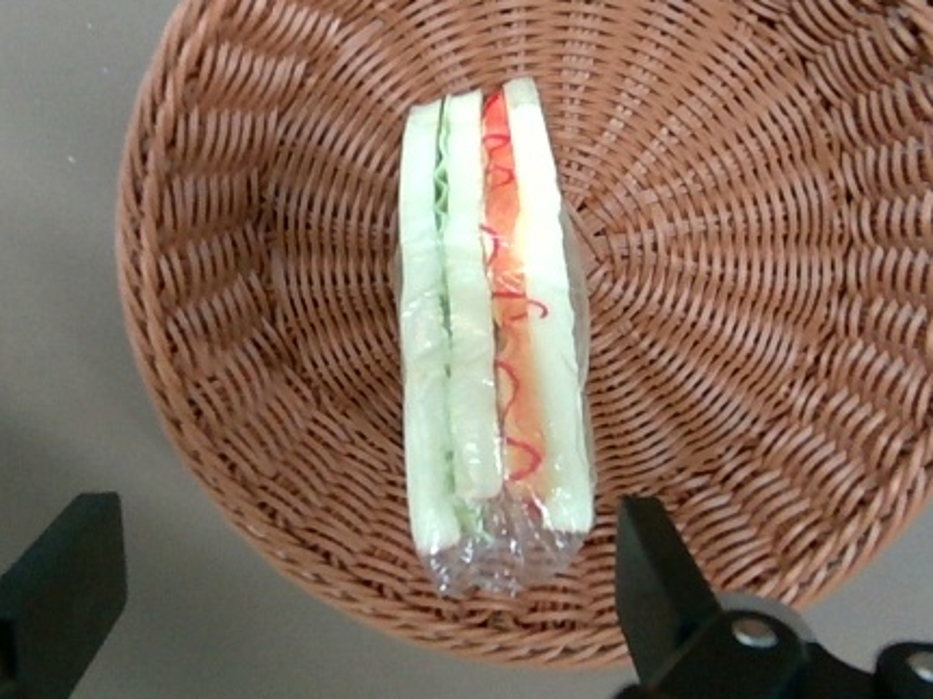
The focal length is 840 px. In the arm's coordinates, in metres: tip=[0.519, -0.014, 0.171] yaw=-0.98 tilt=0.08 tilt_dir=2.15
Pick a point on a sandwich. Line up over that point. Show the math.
Sandwich: pixel (488, 338)
Going straight down, the gripper lands at: (412, 390)
Gap right in the image ≈ 0.021 m
Gap up in the image ≈ 0.013 m
Image right, in the arm's axes = (cos(yaw), sin(yaw)) = (cos(-0.98), sin(-0.98)) = (0.557, -0.830)
Image up, in the arm's axes = (-sin(yaw), cos(yaw)) = (0.830, 0.557)
Move = gap right * image right + gap up * image up = 0.021 * (0.557, -0.830) + 0.013 * (0.830, 0.557) = (0.022, -0.010) m
Target = tip + move = (0.519, -0.014) + (0.022, -0.010) = (0.541, -0.024) m
Distance to move = sqrt(0.022^2 + (-0.010)^2) = 0.024 m
Already lined up (within 0.02 m)? 0.024 >= 0.02, so no
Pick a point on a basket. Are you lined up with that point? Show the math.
Basket: pixel (780, 102)
Going straight down, the gripper lands at: (412, 390)
Gap right in the image ≈ 0.123 m
Gap up in the image ≈ 0.076 m
Image right, in the arm's axes = (cos(yaw), sin(yaw)) = (cos(-0.98), sin(-0.98)) = (0.557, -0.830)
Image up, in the arm's axes = (-sin(yaw), cos(yaw)) = (0.830, 0.557)
Move = gap right * image right + gap up * image up = 0.123 * (0.557, -0.830) + 0.076 * (0.830, 0.557) = (0.132, -0.060) m
Target = tip + move = (0.519, -0.014) + (0.132, -0.060) = (0.651, -0.074) m
Distance to move = sqrt(0.132^2 + (-0.060)^2) = 0.145 m
Lined up (within 0.02 m)? 0.145 >= 0.02, so no
